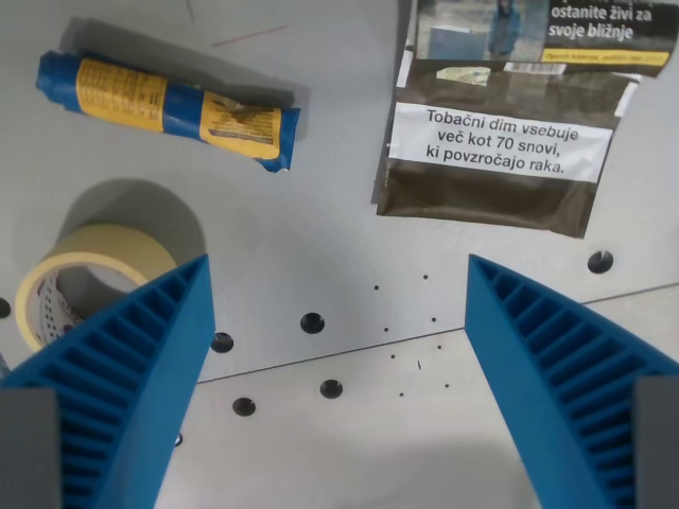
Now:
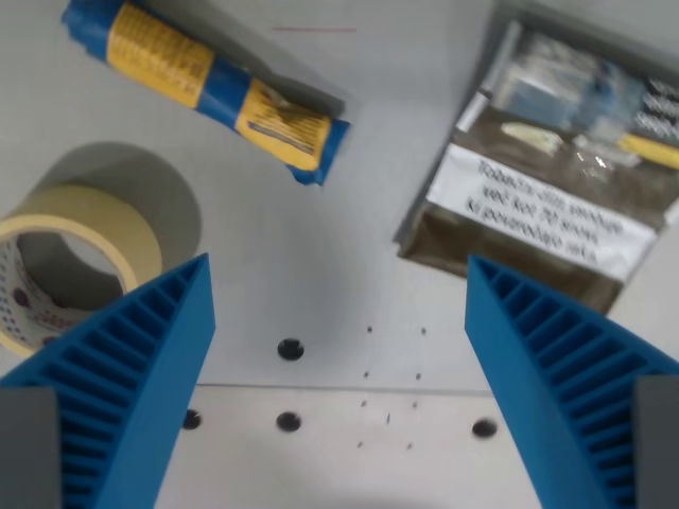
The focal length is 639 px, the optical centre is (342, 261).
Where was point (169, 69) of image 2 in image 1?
[131, 103]
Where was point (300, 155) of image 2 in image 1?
[262, 147]
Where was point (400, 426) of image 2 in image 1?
[431, 370]
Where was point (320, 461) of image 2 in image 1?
[369, 419]
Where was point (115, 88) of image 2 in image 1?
[98, 134]
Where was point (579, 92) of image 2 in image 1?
[490, 23]
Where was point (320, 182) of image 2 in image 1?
[288, 167]
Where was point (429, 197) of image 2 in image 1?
[391, 155]
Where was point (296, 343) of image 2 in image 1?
[317, 316]
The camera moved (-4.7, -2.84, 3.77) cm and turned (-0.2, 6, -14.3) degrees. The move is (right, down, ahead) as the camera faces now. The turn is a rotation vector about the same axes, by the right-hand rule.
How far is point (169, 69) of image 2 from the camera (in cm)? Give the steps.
In image 1: (131, 103)
Lens distortion: small
With the camera's turn undone = (131, 103) rotated by (0.2, -6, 14.3) degrees = (103, 37)
Disparity in x = 103 - 169 = -66 px
Pixels from centre = 103 - 342 = -239 px
Depth = (focal length × move right - pixels from centre × move ahead) / disparity = (639 × (-4.7) - (-239) × 3.77) / (-66) = (-3003.3 - (-901.03)) / (-66) = -2102.27 / (-66) = 31.9 cm
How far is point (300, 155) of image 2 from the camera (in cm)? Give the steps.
In image 1: (262, 147)
Lens distortion: small
With the camera's turn undone = (262, 147) rotated by (0.2, -6, 14.3) degrees = (225, 118)
Disparity in x = 225 - 300 = -75 px
Pixels from centre = 225 - 342 = -117 px
Depth = (focal length × move right - pixels from centre × move ahead) / disparity = (639 × (-4.7) - (-117) × 3.77) / (-75) = (-3003.3 - (-441.09)) / (-75) = -2562.21 / (-75) = 34.2 cm
